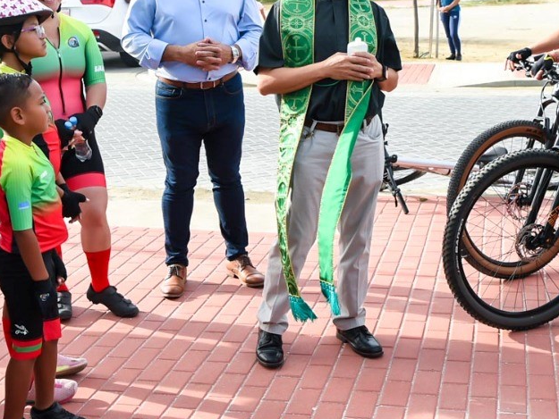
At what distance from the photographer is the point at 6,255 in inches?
146

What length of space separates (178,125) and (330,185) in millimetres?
1484

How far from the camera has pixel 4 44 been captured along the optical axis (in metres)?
4.11

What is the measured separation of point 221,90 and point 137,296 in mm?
1286

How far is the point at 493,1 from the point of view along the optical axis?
108ft

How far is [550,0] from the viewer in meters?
32.6

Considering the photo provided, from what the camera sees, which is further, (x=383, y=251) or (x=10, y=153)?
(x=383, y=251)

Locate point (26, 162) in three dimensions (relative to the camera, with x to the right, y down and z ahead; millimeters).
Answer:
(-943, -181, 3592)

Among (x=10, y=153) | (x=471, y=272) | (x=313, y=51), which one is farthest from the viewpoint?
(x=471, y=272)

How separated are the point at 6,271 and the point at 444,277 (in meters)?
2.67

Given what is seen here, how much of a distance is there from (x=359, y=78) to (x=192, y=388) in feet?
5.21

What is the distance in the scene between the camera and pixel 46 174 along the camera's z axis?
144 inches

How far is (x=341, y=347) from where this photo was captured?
4799mm

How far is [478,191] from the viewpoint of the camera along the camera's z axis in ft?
15.3

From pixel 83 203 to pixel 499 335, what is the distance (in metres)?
2.16

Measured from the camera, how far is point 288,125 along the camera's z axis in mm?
4450

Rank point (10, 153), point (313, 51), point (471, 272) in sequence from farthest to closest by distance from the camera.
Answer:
point (471, 272)
point (313, 51)
point (10, 153)

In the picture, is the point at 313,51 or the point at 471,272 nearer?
the point at 313,51

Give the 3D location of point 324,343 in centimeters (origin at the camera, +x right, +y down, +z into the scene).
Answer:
(23, 67, 485)

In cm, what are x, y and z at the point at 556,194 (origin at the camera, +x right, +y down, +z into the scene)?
(143, -8, 485)

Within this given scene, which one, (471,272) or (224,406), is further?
(471,272)

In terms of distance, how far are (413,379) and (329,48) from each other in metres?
1.56

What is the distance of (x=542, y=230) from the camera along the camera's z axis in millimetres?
4983
